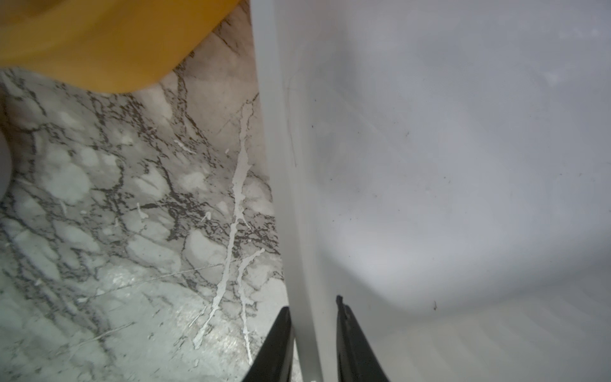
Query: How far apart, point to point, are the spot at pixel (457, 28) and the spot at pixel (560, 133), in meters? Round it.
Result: 0.11 m
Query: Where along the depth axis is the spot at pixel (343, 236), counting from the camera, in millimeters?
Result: 149 mm
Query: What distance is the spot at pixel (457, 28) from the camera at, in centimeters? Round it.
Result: 15 cm
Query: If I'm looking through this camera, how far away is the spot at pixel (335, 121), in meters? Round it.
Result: 0.14 m
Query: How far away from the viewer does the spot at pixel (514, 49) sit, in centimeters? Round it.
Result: 15 cm
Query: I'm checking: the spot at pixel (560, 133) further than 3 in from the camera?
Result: yes
